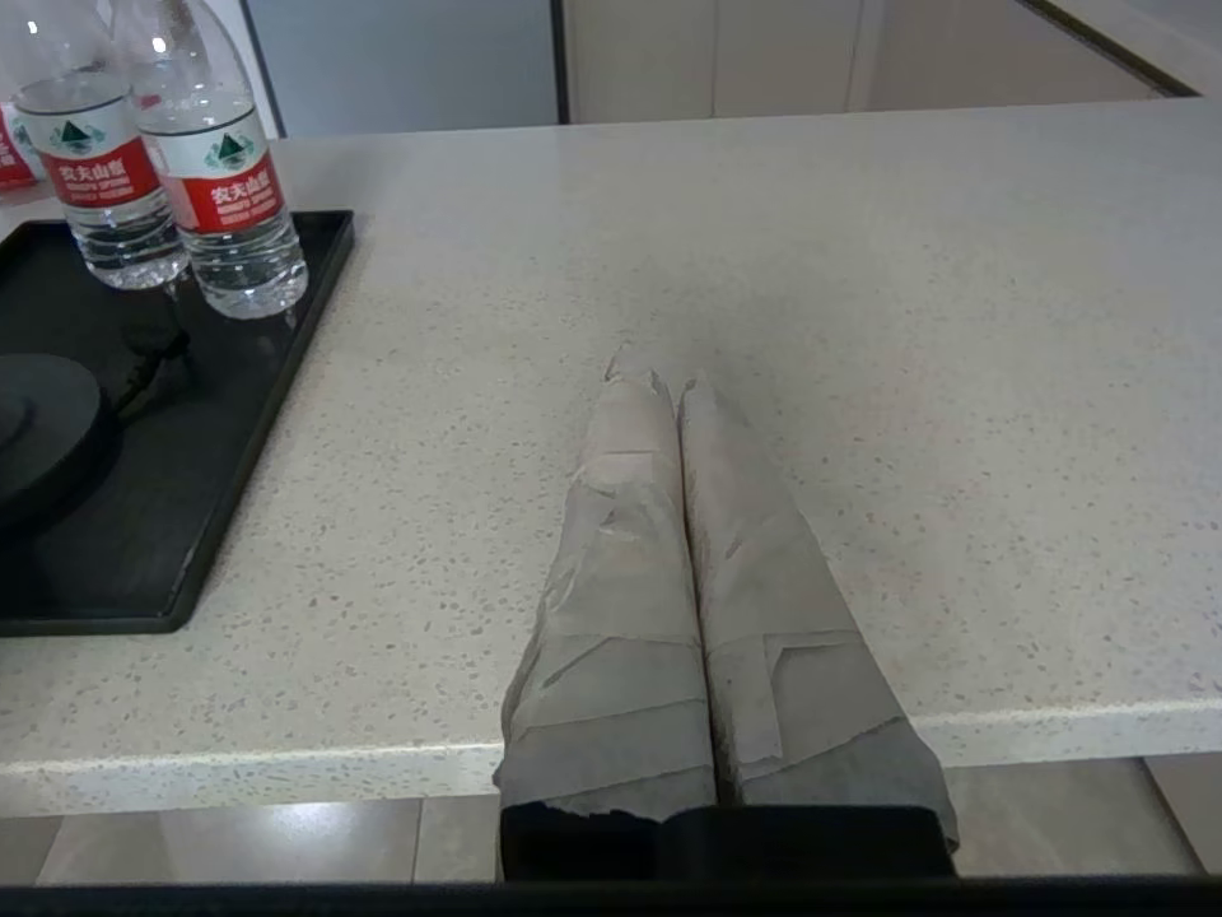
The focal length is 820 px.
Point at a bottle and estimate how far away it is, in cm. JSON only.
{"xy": [172, 42], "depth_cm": 40.5}
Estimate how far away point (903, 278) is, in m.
0.49
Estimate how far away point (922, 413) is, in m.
0.40
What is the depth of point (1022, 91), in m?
1.13
